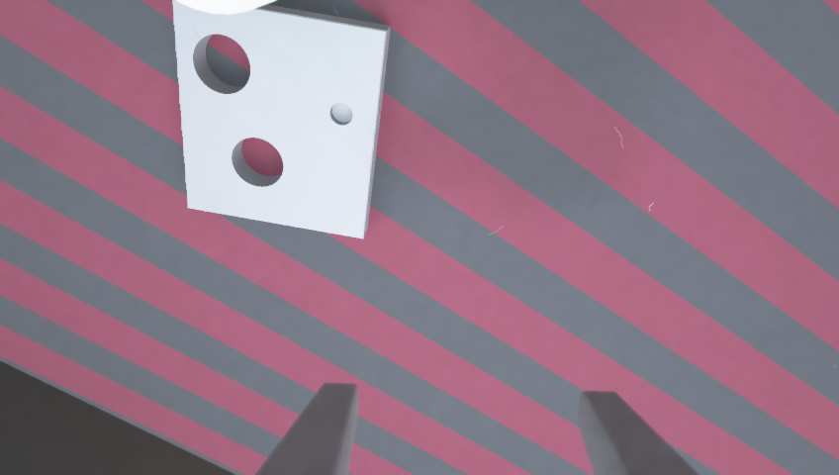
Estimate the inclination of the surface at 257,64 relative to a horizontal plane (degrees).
0
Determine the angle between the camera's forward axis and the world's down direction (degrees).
30
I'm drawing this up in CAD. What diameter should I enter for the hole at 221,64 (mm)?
26
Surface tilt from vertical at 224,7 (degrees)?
28
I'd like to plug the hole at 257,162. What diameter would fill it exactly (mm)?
26
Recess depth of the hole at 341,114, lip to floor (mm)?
4
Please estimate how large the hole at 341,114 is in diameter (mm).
11
